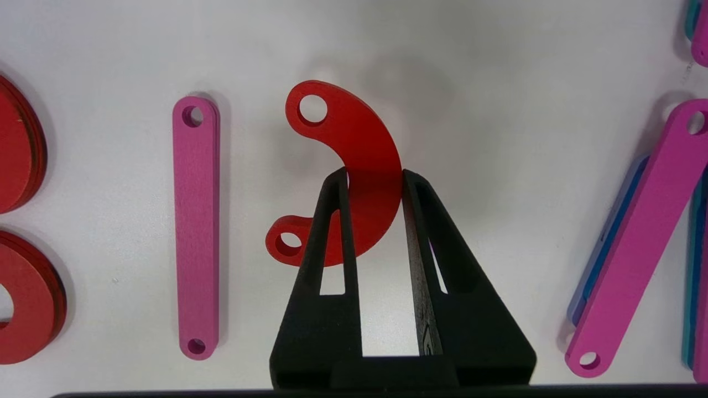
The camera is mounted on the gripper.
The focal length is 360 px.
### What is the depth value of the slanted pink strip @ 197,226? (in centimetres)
16.4cm

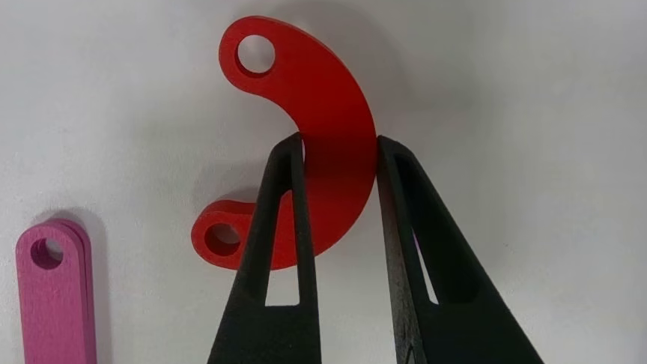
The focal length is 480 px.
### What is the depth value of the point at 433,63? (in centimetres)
13.5cm

